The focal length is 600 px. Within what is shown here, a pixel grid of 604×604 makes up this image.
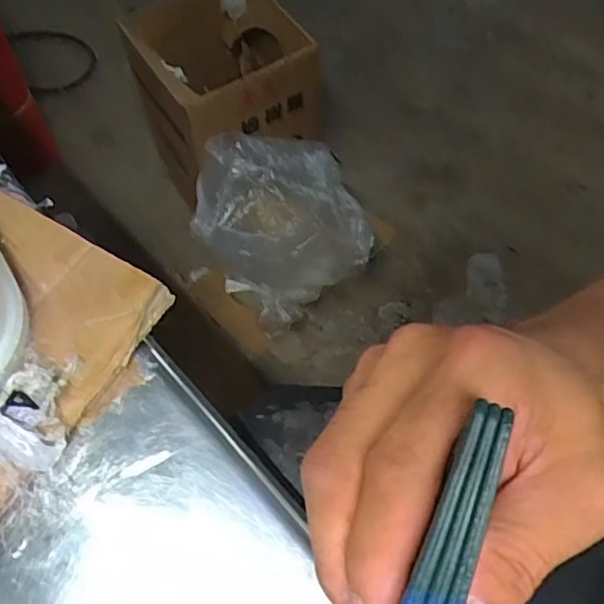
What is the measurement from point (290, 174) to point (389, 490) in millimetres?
747

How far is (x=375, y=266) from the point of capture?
45.74 inches

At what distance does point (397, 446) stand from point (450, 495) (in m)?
0.020

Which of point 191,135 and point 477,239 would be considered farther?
point 477,239

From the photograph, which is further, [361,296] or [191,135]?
[361,296]

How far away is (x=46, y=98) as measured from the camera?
4.241 feet

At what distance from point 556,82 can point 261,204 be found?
78.7 centimetres

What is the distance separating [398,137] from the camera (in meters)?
1.467

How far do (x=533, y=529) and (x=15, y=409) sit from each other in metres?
0.225

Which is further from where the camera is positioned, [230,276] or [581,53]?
[581,53]

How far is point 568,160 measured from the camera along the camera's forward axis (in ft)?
4.182

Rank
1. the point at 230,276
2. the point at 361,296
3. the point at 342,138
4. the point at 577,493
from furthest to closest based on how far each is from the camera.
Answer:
the point at 342,138 > the point at 361,296 > the point at 230,276 > the point at 577,493

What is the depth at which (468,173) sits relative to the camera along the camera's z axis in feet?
4.040

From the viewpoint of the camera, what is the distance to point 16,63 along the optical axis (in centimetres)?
114.3

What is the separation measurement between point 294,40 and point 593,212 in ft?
2.338

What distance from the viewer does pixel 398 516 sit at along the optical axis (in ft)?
0.490

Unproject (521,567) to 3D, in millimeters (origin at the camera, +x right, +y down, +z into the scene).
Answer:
(59, 72, 161)

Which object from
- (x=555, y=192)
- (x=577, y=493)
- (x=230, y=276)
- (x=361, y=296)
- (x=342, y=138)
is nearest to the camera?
(x=577, y=493)

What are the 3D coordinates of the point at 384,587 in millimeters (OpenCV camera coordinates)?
(21, 72, 150)

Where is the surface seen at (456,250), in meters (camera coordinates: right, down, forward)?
(0.296, -0.099, 1.142)

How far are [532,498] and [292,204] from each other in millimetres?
709

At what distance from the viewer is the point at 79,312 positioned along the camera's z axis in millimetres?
315

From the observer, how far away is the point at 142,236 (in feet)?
3.980
